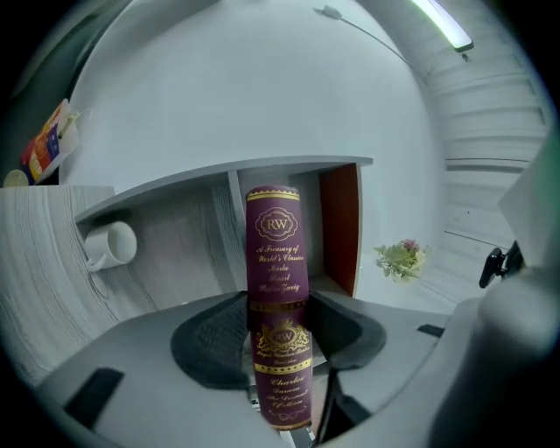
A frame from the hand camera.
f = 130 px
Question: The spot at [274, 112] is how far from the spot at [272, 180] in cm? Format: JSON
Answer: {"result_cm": 18.4}

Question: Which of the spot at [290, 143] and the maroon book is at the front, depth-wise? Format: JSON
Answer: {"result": "maroon book"}

